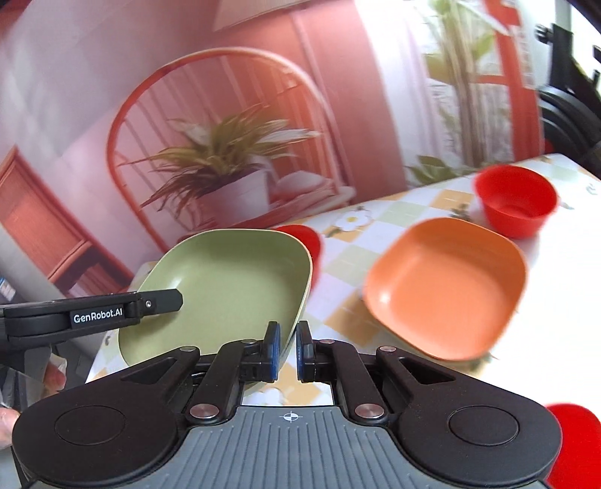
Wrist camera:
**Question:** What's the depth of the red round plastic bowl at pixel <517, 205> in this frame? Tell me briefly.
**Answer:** Approximately 11.0 in.

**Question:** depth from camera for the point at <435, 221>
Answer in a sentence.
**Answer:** The camera is 10.7 in from the point at <435, 221>.

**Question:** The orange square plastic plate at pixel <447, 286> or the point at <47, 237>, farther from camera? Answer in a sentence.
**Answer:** The point at <47, 237> is the farther one.

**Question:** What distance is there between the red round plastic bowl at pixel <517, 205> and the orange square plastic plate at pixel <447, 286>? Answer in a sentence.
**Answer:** The distance is about 7.2 in.

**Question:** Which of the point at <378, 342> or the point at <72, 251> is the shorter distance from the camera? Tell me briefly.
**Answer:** Closer: the point at <378, 342>

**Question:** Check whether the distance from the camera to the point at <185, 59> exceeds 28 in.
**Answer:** No

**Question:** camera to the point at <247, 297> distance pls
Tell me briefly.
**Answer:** 7.9 in.

